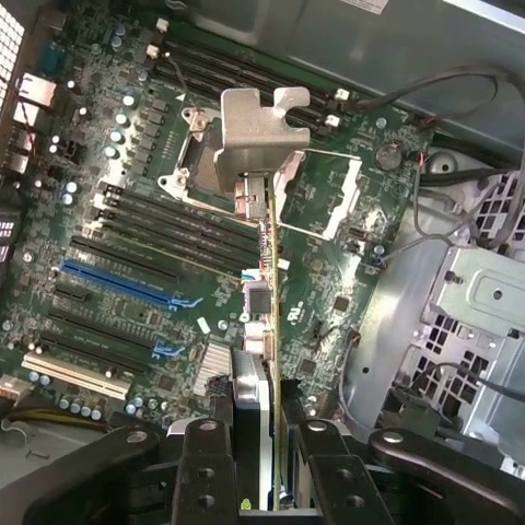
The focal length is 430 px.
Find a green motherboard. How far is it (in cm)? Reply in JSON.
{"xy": [121, 287], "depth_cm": 34.1}
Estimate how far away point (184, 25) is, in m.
0.33
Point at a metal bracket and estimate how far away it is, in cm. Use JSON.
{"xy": [489, 292], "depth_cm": 27.5}
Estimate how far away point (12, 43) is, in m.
0.28
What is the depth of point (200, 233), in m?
0.34
